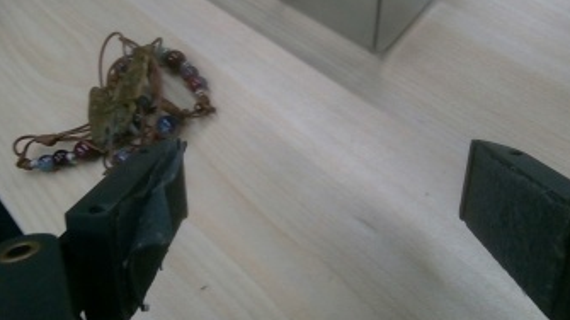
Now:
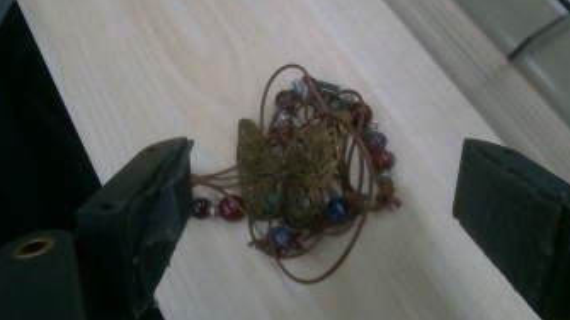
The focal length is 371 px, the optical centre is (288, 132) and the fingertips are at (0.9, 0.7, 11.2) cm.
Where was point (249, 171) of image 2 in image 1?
[94, 117]
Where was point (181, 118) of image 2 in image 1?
[45, 106]
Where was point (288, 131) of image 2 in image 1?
[117, 78]
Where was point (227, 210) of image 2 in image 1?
[81, 151]
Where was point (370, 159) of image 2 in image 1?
[187, 85]
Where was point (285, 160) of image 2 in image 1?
[115, 97]
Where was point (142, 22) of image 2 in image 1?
[11, 51]
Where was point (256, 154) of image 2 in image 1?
[97, 103]
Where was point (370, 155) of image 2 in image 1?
[186, 83]
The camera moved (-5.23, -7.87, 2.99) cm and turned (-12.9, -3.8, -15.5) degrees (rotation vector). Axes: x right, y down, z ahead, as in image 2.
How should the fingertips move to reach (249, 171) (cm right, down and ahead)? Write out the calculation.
Match in image 1: (94, 117)
Lens distortion: small
Corrected for the turn = (94, 117) rotated by (12.9, 3.8, 15.5) degrees = (138, -16)
Parallax in y = -16 - 171 = -187 px
Pixels from centre = -16 - 132 = -148 px
Depth = (focal length * move down - pixels from centre * move ahead) / parallax = (371 * (-7.87) - (-148) * 2.99) / (-187) = (-2919.77 - (-442.52)) / (-187) = -2477.25 / (-187) = 13.2 cm
Right of the camera = (x - centre x) * depth / focal length = (249 - 288) * 13.2 / 371 = -1.4 cm
Down from the camera = (y - centre y) * depth / focal length = (171 - 132) * 13.2 / 371 = 1.4 cm
From the fingertips = (right, down, depth) - fingertips = (-1.4, 1.4, 13.2) - (0.9, 0.7, 11.2) = (-2.3, 0.7, 2.0) cm
Between the fingers? no
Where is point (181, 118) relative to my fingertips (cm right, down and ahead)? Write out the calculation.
Match in image 1: (45, 106)
Lens distortion: small
Corrected for the turn = (45, 106) rotated by (12.9, 3.8, 15.5) degrees = (92, -41)
Parallax in y = -41 - 118 = -159 px
Pixels from centre = -41 - 132 = -173 px
Depth = (focal length * move down - pixels from centre * move ahead) / parallax = (371 * (-7.87) - (-173) * 2.99) / (-159) = (-2919.77 - (-517.27)) / (-159) = -2402.5 / (-159) = 15.1 cm
Right of the camera = (x - centre x) * depth / focal length = (181 - 288) * 15.1 / 371 = -4.4 cm
Down from the camera = (y - centre y) * depth / focal length = (118 - 132) * 15.1 / 371 = -0.6 cm
From the fingertips = (right, down, depth) - fingertips = (-4.4, -0.6, 15.1) - (0.9, 0.7, 11.2) = (-5.3, -1.3, 3.9) cm
Between the fingers? no
